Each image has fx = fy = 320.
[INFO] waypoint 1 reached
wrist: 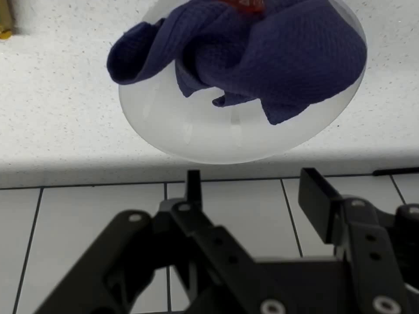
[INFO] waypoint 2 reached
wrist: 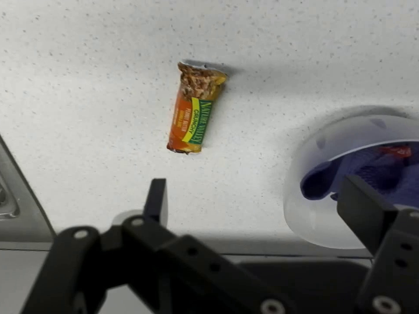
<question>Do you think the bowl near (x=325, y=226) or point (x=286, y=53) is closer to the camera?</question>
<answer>Point (x=286, y=53).</answer>
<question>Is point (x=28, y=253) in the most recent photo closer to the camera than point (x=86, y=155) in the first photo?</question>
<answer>No.</answer>
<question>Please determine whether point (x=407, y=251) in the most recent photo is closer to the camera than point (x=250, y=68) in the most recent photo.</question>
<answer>Yes.</answer>
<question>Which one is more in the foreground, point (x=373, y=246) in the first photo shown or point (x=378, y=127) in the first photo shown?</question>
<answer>Point (x=373, y=246) in the first photo shown.</answer>
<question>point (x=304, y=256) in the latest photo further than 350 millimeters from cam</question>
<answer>Yes.</answer>
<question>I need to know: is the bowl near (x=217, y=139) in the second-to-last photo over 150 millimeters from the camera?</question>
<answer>Yes.</answer>
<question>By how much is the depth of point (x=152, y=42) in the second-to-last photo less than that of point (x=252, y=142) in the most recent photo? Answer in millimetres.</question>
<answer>210 millimeters.</answer>
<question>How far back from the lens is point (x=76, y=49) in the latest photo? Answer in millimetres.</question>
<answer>About 320 millimeters.</answer>
